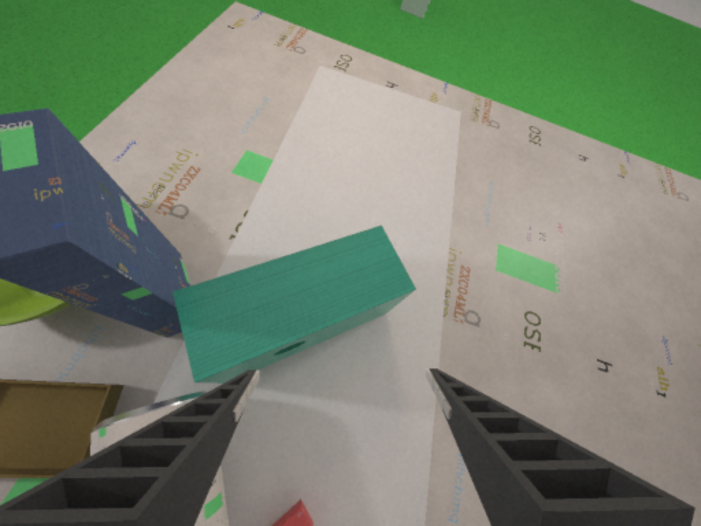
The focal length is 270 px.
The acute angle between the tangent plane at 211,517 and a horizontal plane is 65 deg.
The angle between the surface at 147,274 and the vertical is 0 deg.
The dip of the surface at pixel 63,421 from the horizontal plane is 0 deg.
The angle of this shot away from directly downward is 26 deg.
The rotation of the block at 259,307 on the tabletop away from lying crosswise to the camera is 25 deg.
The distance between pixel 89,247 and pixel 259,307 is 0.10 m.
